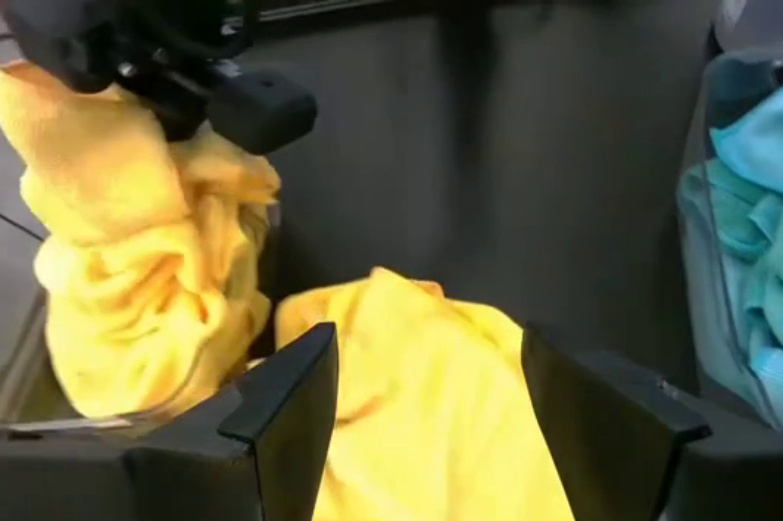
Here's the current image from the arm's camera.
Query: Using clock directions with 12 straight ahead, is the yellow towel at (146, 205) nearer 3 o'clock or 9 o'clock for someone in front of the camera facing it?
Result: 3 o'clock
Query: Sliding the yellow towel at (146, 205) straight sideways out of the frame, which way is the longer trip, left or right?
Result: Right
